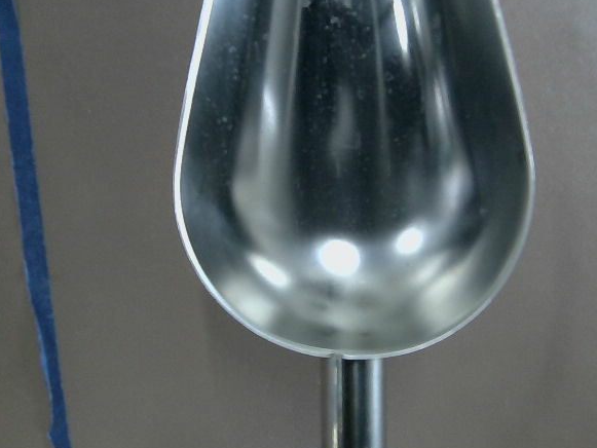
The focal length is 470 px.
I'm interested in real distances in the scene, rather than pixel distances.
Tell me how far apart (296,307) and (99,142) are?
12.6 cm

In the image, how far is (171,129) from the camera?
0.687 ft

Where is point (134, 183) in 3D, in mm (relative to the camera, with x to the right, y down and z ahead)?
(-72, -18, 211)

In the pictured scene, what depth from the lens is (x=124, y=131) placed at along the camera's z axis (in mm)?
209

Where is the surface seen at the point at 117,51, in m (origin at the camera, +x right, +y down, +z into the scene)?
(-0.077, -0.074, 0.205)

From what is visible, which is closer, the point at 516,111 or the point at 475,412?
the point at 516,111

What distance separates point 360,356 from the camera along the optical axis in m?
0.120

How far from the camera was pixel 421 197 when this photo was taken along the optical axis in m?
0.153

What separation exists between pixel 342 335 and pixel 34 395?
168 millimetres

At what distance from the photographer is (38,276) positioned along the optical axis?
215mm

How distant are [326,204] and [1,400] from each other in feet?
0.594

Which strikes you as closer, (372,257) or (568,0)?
(372,257)

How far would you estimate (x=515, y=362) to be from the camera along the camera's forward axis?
9.01 inches

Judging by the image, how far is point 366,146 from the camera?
6.18 inches

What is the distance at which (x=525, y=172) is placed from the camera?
0.501ft

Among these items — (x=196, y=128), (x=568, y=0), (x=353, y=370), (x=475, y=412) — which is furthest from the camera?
(x=475, y=412)

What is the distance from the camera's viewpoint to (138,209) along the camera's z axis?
0.698 ft

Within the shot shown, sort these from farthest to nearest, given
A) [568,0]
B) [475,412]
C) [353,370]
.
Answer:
[475,412], [568,0], [353,370]

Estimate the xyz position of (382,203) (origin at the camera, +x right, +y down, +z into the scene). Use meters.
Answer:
(0.027, -0.007, 0.154)

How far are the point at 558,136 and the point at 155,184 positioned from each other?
18.5cm

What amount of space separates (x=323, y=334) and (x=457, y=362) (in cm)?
12.6

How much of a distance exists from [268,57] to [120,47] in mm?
85

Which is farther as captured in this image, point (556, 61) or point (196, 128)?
point (556, 61)
